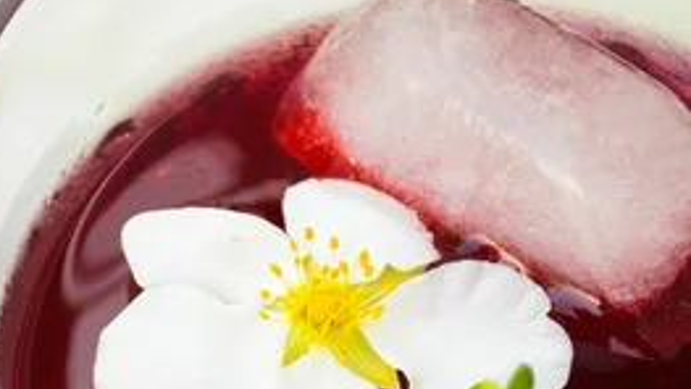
- camera range to the white flower: 22 cm
- distance from camera to point [98, 177]: 25 cm
- camera range to point [366, 132]: 24 cm
- estimated depth of the white petal seen at [471, 335]: 22 cm
- range to point [279, 385]: 22 cm
